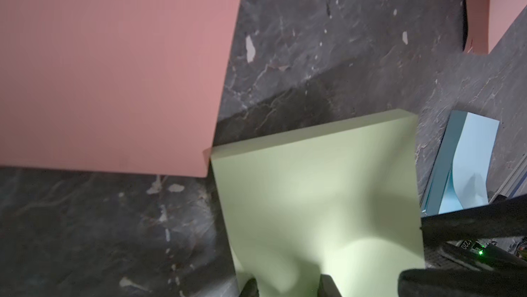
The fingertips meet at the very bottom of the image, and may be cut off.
What's the remaining forward stroke to the thin green page seen at (319, 190)?
0.7 centimetres.
Find the gripper-frame vertical offset from the pointing axis to the pink page seen at (91, 41).
A: 8.6 centimetres up B: 8.6 centimetres down
A: 8.6 centimetres up
Calculate the tool-frame translation, excluding approach, that aligns the gripper with the thin green page seen at (319, 190).
A: 1.0 centimetres right; 4.2 centimetres down B: 1.0 centimetres right; 4.2 centimetres up
B: 1.0 centimetres right; 4.2 centimetres up
